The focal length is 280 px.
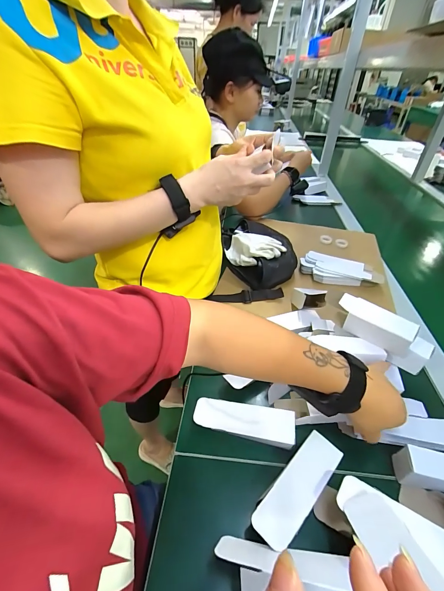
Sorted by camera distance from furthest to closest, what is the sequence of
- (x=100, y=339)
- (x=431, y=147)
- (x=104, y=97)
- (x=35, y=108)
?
(x=431, y=147) > (x=104, y=97) > (x=35, y=108) > (x=100, y=339)

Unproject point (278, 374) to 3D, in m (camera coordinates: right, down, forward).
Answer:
(0.062, 0.087, 0.308)

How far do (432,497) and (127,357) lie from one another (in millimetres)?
392

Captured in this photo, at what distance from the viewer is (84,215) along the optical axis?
0.370 m

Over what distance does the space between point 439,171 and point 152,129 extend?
1.423 m

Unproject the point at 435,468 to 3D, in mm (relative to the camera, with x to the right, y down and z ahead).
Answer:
(247, 201, 326)

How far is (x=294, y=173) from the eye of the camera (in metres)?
0.944

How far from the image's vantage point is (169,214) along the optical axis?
410 millimetres

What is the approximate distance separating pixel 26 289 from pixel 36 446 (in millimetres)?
102

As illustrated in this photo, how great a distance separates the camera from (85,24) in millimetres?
341

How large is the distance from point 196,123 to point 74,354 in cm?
40.6

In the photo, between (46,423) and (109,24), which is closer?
(46,423)

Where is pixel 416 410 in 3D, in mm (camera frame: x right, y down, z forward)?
(290, 172, 419)

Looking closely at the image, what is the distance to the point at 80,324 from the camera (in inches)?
8.14

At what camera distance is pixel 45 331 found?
0.186 metres

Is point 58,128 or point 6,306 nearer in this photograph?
point 6,306

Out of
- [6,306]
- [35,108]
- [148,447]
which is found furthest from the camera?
[148,447]

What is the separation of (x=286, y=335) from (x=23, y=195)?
35.9 centimetres

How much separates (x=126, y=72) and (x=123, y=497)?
473mm

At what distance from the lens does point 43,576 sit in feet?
0.535

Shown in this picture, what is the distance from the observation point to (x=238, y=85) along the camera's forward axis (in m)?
0.852

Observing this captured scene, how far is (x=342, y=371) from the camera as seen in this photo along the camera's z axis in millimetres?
297

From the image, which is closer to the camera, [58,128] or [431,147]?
[58,128]
